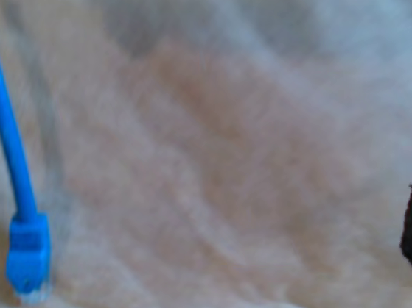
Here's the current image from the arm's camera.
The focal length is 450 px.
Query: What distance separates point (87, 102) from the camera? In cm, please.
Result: 19.7
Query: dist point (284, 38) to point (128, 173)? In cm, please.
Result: 9.1
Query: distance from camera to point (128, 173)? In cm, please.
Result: 20.5
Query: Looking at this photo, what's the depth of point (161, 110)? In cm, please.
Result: 19.7
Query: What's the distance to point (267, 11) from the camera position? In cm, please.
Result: 18.7
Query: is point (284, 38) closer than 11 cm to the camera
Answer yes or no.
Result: no
